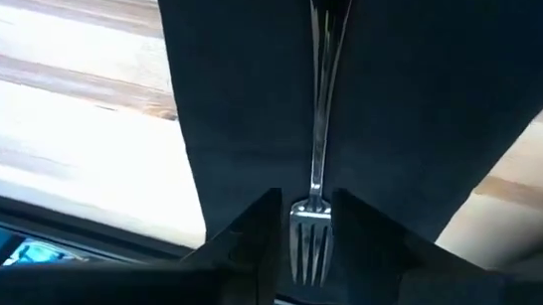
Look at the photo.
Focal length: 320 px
Kindly provide the distance between the fork seen at (312, 225) and the point at (452, 287).
A) 0.12 metres
B) 0.06 metres
Answer:
A
How much farther from the viewer is the point at (100, 149) than the point at (502, 244)?
A) 0.03 metres
B) 0.11 metres
C) 0.06 metres
D) 0.01 metres
Answer:
A
Estimate depth: the fork seen at (312, 225).
A) 0.08 metres
B) 0.16 metres
Answer:
B
0.2 metres — is the point at (387, 32) closer than that to the camera?
A) Yes
B) No
Answer:
A
Camera-to-point at (452, 287) range (m)? No need to be exact.
Answer:
0.04 metres
For the point at (354, 224) and the point at (82, 234), which is farther from the camera?
A) the point at (354, 224)
B) the point at (82, 234)
Answer:
B
